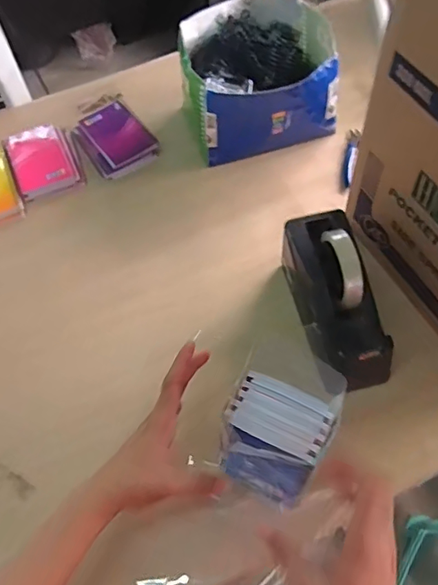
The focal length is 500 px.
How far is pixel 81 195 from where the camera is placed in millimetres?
795

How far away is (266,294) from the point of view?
0.677m

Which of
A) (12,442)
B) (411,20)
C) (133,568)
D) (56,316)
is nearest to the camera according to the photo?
(411,20)

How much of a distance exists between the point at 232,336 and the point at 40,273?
29.2 centimetres

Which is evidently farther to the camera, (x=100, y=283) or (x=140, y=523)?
(x=100, y=283)

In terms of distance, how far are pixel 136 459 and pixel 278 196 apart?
18.80 inches

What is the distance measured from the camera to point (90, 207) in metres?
0.782

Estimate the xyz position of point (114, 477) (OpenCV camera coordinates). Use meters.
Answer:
(-0.088, 0.156, 0.420)

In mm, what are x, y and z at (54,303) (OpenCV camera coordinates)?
(-227, 16, 692)

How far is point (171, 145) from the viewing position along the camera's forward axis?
2.809ft

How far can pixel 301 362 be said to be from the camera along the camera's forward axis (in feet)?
2.063

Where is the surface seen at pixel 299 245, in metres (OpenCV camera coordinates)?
(0.096, -0.056, 0.601)

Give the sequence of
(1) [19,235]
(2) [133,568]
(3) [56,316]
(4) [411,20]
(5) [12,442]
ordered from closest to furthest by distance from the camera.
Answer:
(4) [411,20] → (2) [133,568] → (5) [12,442] → (3) [56,316] → (1) [19,235]

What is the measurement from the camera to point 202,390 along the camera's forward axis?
0.612 m

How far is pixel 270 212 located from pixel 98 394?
1.184ft

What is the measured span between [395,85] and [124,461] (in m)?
0.450

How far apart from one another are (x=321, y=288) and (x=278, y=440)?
202 millimetres

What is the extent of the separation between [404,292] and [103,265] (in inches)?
16.28

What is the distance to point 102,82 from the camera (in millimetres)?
969

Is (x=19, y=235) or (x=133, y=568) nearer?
(x=133, y=568)

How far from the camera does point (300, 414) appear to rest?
0.454 m

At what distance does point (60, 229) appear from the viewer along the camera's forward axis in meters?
0.767
